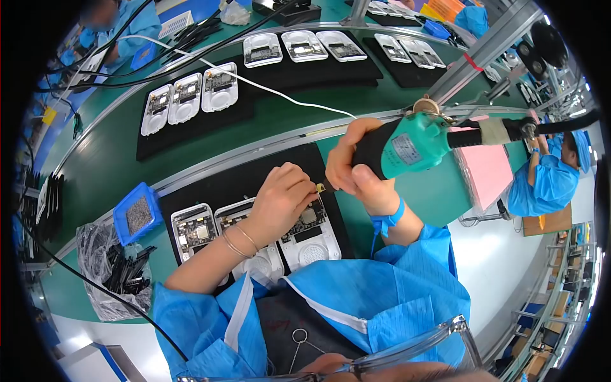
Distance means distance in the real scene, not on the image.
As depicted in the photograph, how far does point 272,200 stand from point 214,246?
11.3 cm

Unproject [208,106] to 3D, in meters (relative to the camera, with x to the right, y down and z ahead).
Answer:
(-0.245, -0.228, 0.380)

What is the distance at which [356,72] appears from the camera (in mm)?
404

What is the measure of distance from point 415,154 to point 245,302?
0.223 meters

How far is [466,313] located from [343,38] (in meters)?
0.675

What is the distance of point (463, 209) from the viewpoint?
45.0 cm

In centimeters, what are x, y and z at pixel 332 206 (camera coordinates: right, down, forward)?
(3.9, 0.7, 35.9)

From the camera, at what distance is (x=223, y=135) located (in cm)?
39.6

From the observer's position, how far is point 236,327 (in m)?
0.167

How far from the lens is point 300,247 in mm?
349

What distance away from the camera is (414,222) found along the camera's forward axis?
0.296 metres

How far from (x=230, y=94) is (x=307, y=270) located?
0.419m

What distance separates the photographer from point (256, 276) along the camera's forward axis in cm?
28.0

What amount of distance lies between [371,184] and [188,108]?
468mm

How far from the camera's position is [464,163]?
0.432 metres

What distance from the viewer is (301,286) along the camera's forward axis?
235 millimetres

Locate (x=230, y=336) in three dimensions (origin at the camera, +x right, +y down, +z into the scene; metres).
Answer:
(-0.083, 0.137, 0.153)
